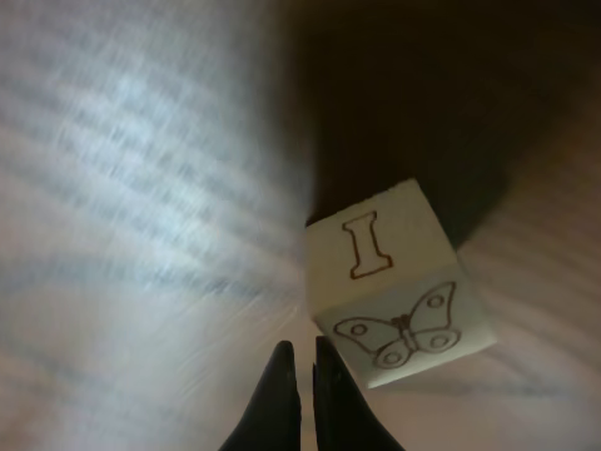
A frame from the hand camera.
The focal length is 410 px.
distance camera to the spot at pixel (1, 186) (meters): 0.096
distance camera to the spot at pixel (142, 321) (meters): 0.122
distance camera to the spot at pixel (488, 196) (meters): 0.100
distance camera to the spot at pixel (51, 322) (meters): 0.122
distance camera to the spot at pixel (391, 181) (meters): 0.097
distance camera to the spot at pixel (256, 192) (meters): 0.098
